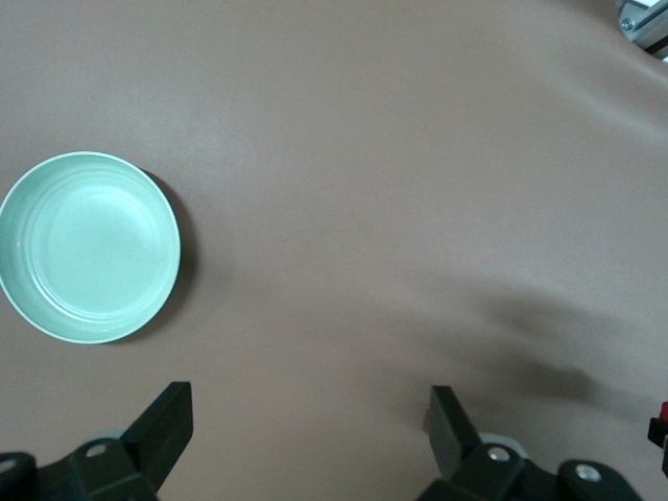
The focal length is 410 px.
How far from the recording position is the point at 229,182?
16.86 inches

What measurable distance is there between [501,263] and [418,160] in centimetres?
13.9

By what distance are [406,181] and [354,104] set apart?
96 mm

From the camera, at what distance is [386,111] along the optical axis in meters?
0.420

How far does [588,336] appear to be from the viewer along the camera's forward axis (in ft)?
1.386

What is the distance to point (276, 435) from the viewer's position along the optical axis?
1.430 ft

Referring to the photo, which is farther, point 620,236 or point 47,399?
point 47,399

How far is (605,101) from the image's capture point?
0.411 m

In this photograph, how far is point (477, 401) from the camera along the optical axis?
0.428 meters

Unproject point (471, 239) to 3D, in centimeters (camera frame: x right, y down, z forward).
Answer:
(14.0, -1.6, 42.2)

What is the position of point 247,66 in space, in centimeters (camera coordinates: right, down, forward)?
(-9.4, -19.9, 42.3)

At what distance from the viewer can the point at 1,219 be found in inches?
16.31

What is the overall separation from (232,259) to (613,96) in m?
0.429

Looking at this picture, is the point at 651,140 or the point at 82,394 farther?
the point at 82,394

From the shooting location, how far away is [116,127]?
0.431 metres

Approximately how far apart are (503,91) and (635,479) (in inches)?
16.99
